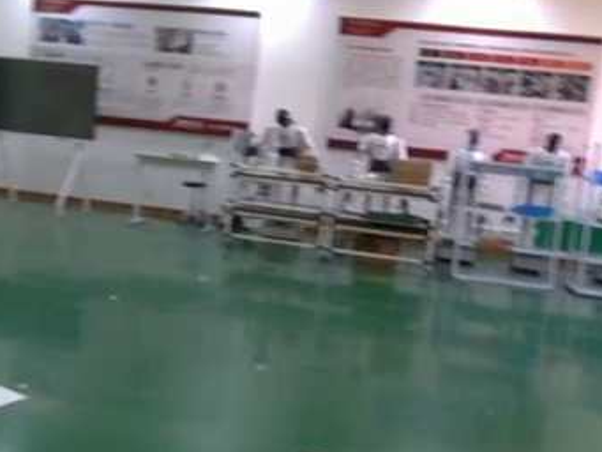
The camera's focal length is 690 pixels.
Taking depth into account, what's the distance between the point at (451, 308) and the point at (399, 408)?
It's about 2.00 m.
Taking depth into account, what's the distance between the point at (537, 226) and the point at (507, 39)?
It's about 2.03 m.
Taking depth into account, what's the distance between the point at (323, 405) and the point at (502, 428)?
It's about 0.77 m.
In this picture, how far from the camera is the point at (399, 408)?
It's 3.05 m away.
what depth is the point at (451, 308) at
4.94 m from the camera.
